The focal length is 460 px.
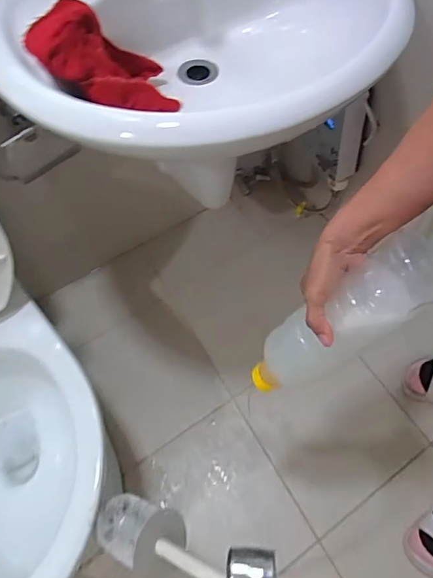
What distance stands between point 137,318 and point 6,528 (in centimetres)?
47.3

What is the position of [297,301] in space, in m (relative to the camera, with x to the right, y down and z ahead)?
(0.210, 0.012, 1.210)

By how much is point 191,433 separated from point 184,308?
0.286m

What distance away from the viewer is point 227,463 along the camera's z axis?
1058mm

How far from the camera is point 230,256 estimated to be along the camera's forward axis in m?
1.251

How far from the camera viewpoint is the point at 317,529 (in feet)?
3.297

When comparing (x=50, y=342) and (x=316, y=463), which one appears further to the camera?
(x=316, y=463)

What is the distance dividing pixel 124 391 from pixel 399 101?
84.7 centimetres

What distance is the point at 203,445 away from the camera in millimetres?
1076

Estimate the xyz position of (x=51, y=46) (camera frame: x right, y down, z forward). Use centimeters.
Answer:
(-17.7, -26.2, 44.5)

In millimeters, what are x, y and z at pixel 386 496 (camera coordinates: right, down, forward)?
(339, 387, 1015)

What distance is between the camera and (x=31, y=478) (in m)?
0.883

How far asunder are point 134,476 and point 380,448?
51.5 cm

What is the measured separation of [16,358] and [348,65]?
67.2 centimetres

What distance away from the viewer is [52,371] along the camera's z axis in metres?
0.803

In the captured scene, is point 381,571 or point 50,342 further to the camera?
point 381,571

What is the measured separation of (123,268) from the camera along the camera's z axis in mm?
1207

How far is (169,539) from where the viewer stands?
614mm

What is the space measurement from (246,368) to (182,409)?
172 millimetres

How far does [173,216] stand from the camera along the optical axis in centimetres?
119.6
